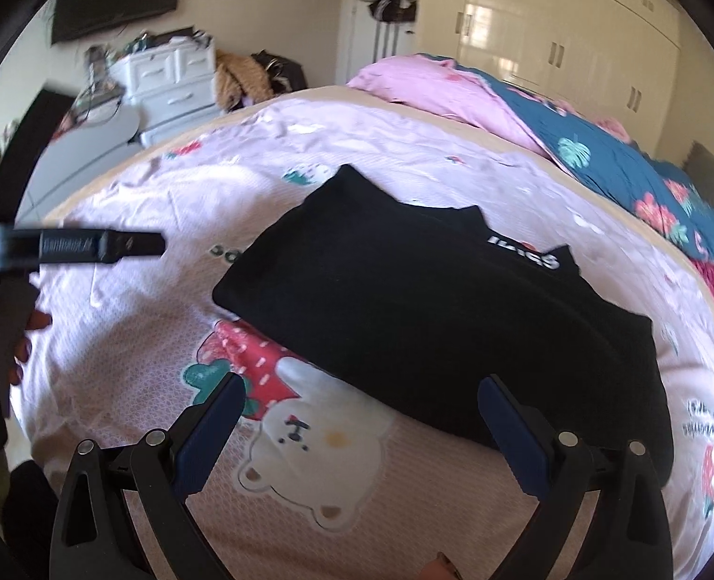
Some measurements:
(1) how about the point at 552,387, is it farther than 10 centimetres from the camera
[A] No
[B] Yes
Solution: B
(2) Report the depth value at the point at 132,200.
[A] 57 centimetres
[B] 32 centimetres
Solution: B
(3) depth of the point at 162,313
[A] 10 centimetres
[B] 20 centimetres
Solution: B
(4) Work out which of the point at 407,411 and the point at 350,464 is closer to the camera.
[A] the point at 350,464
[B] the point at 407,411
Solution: A
